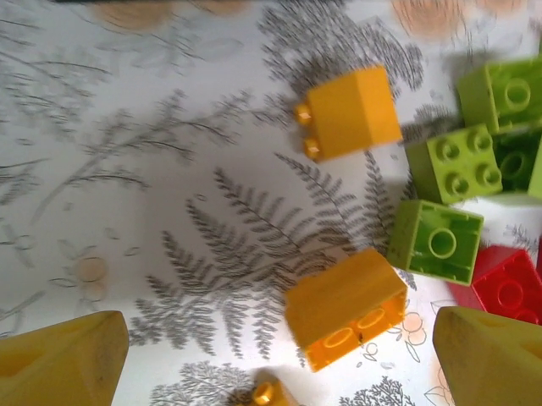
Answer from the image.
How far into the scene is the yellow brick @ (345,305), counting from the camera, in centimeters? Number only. 12.6
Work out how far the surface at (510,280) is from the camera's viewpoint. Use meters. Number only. 0.150
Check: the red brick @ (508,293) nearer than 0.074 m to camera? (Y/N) N
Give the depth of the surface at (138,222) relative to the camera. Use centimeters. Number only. 14.9
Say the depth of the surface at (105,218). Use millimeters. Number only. 148
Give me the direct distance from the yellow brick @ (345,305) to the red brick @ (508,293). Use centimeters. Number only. 8.4
